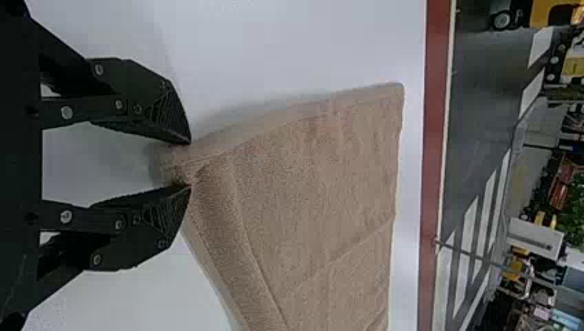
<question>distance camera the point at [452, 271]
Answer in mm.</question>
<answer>4203</answer>
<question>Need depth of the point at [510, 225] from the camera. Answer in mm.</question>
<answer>6290</answer>
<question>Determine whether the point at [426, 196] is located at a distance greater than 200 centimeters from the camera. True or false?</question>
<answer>True.</answer>
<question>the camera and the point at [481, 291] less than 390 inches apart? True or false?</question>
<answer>True.</answer>
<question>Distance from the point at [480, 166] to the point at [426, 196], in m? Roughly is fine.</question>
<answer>1.84</answer>
